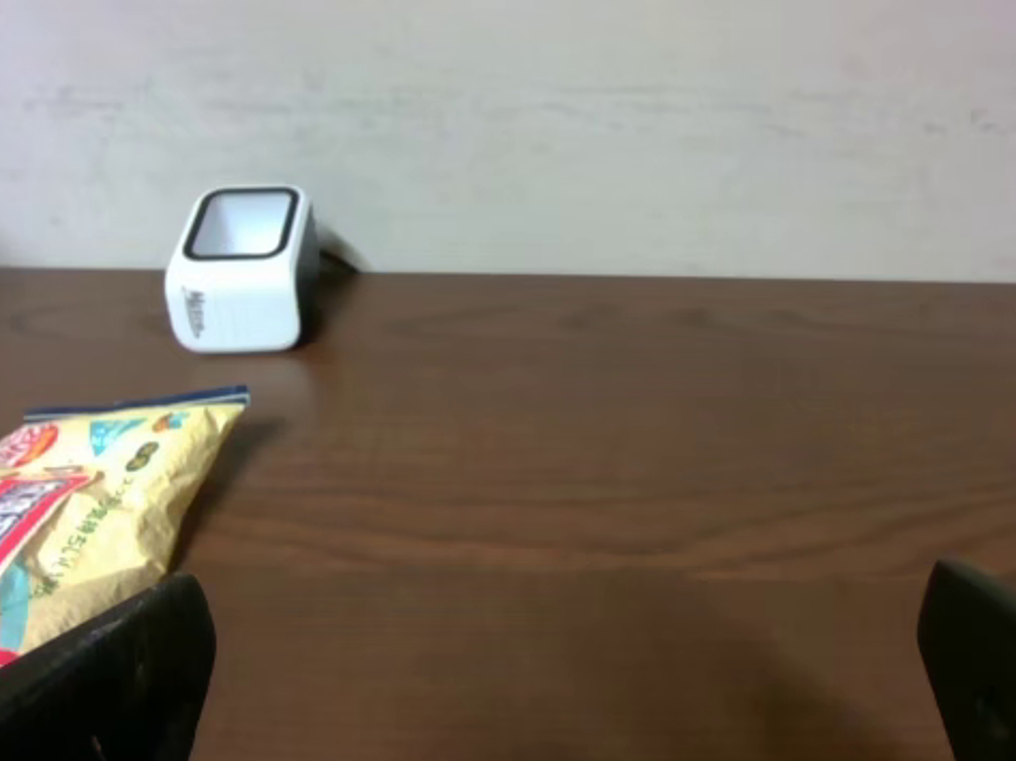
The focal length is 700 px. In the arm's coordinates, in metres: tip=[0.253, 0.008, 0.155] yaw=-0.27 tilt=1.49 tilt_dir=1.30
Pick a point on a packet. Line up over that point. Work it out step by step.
Packet: at (41, 536)
Going straight down, the gripper lands: below the image
Error right in the image ≈ -0.218 m
Error up in the image ≈ 0.155 m
Image right, in the arm's axes = (cos(yaw), sin(yaw)) = (cos(-0.27), sin(-0.27)) = (0.964, -0.267)
Image up, in the arm's axes = (-sin(yaw), cos(yaw)) = (0.267, 0.964)
Move = error right × image right + error up × image up = -0.218 × (0.964, -0.267) + 0.155 × (0.267, 0.964) = (-0.169, 0.208) m
New position = tip + move = (0.253, 0.008) + (-0.169, 0.208) = (0.084, 0.216) m
Distance to move = √((-0.169)² + 0.208²) = 0.268 m
Lined up already (within 0.02 m)? 0.268 ≥ 0.02, so no
